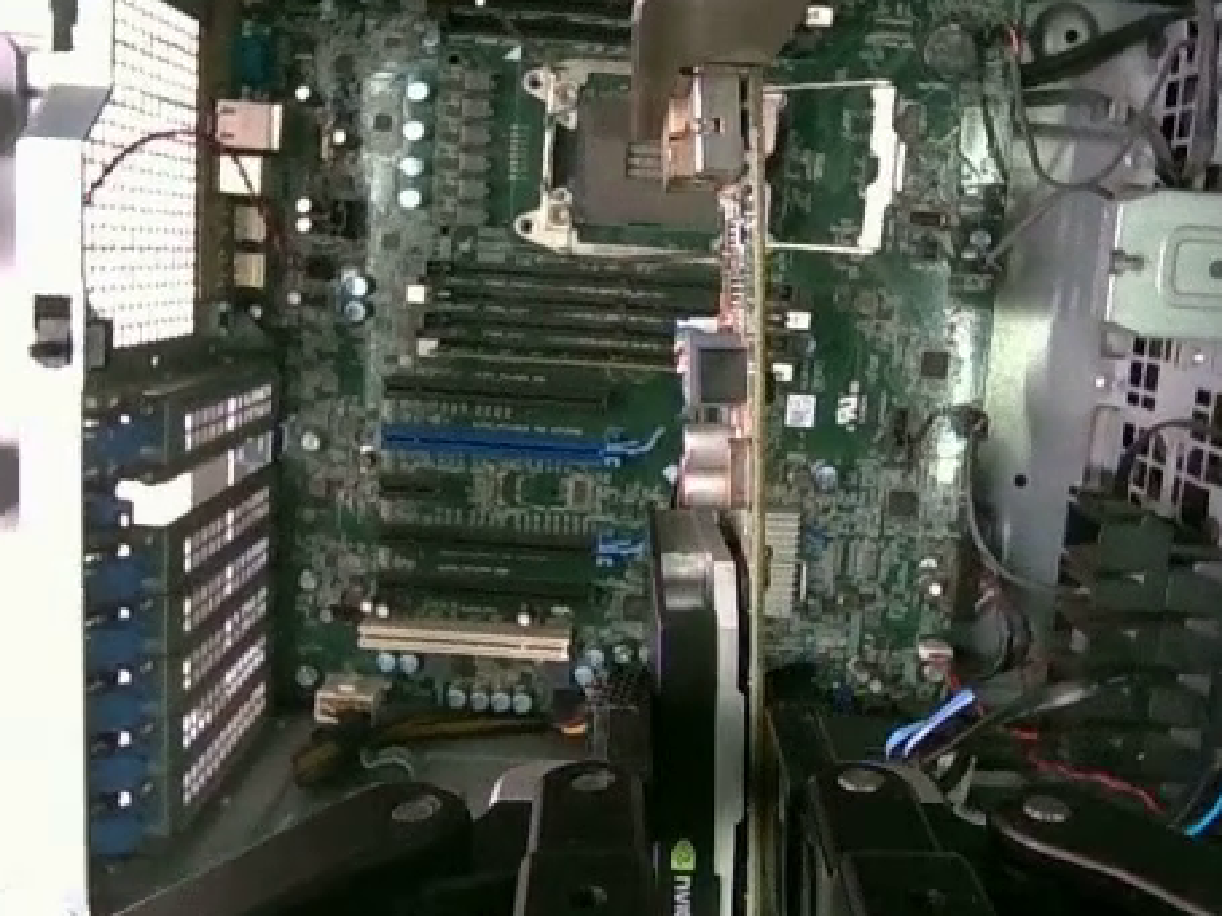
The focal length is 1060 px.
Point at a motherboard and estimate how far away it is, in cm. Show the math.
Position in the image: (479, 280)
Edges: (234, 292), (986, 352)
Apparent size = √((986 - 234)² + (352 - 292)²) = 754 px
Physical size ≈ 30.3 cm
Depth = focal length · physical size / apparent size = 1060 · 30.3 / 754 = 42.6 cm
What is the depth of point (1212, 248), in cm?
34.9
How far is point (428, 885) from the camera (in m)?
0.094
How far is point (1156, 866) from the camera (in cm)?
9.1
